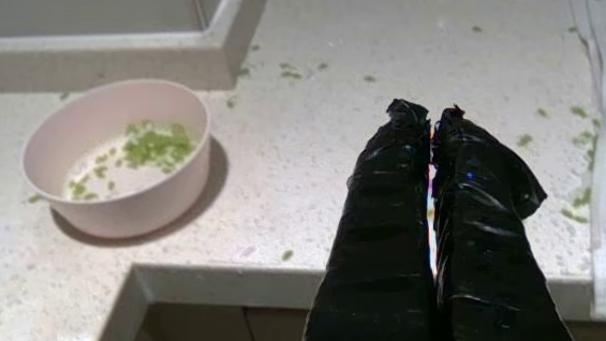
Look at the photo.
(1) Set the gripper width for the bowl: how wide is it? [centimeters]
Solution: Approx. 11.8 centimetres
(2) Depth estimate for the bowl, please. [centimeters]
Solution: Approx. 48.2 centimetres
